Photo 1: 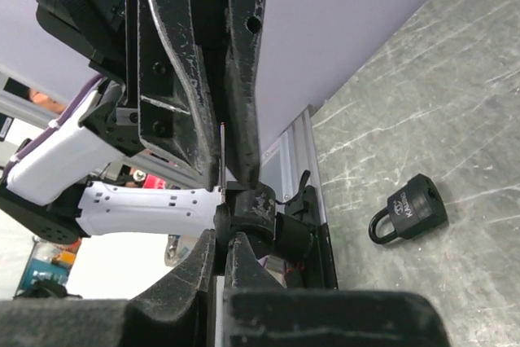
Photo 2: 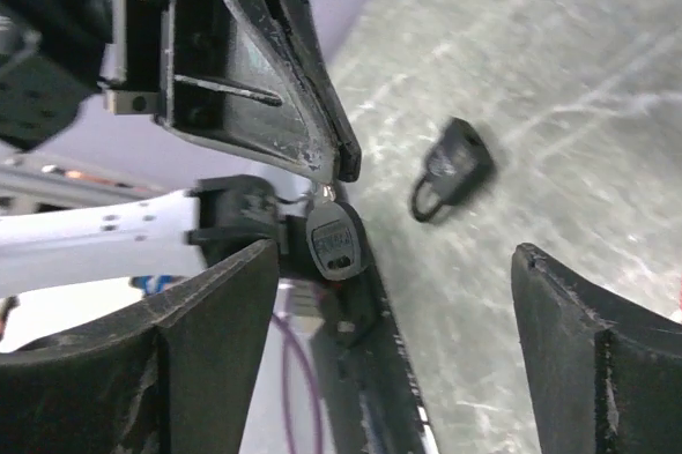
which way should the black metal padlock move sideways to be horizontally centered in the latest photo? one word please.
Left
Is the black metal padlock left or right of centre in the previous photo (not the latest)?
Right
